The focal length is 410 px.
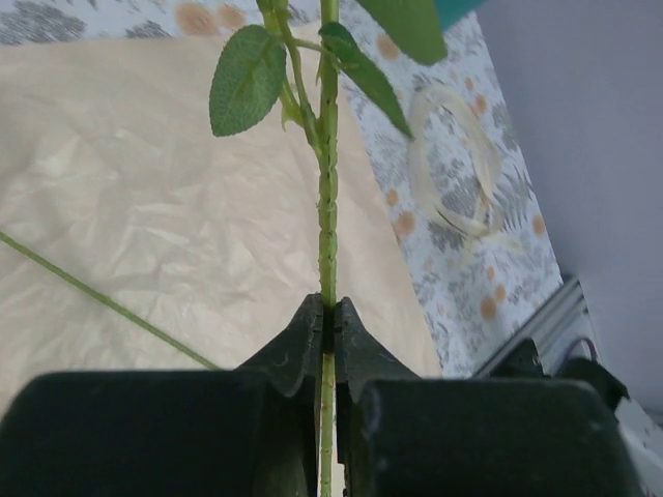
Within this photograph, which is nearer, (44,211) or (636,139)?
(44,211)

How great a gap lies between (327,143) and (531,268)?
2.236 ft

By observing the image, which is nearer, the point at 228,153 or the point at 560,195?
the point at 228,153

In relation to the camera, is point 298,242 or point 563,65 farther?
point 563,65

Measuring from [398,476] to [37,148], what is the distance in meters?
0.38

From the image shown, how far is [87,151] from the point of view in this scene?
0.33m

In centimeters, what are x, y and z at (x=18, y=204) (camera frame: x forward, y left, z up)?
(29.8, 23.5, 3.6)

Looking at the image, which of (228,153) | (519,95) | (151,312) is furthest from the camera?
(519,95)

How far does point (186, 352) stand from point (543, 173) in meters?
0.69

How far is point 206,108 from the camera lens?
38.9 centimetres

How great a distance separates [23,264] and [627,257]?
33.53 inches

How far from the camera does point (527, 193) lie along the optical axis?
710mm

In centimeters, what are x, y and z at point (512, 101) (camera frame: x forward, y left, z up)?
(72.7, -32.5, 27.3)

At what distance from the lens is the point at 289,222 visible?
42.8 centimetres

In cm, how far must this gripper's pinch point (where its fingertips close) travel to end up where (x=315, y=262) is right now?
29.3

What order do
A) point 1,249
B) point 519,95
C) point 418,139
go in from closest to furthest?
point 1,249
point 418,139
point 519,95

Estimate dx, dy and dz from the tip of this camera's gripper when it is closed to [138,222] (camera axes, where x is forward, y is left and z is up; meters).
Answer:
(0.195, 0.165, 0.045)

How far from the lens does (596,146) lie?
663 millimetres

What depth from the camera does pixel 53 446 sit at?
30 mm

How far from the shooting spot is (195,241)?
0.37 metres

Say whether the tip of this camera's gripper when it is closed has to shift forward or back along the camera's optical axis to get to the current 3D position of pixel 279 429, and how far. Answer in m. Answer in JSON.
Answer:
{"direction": "back", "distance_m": 0.106}

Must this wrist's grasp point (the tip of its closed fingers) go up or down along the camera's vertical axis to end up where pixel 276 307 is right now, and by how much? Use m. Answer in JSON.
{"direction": "down", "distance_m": 0.036}

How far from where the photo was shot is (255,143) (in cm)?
41.5

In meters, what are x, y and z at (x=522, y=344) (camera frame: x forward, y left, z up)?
(0.644, -0.304, -0.148)

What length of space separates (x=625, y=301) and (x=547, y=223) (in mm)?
200

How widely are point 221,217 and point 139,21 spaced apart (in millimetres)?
192

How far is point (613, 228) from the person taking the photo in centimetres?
69.8
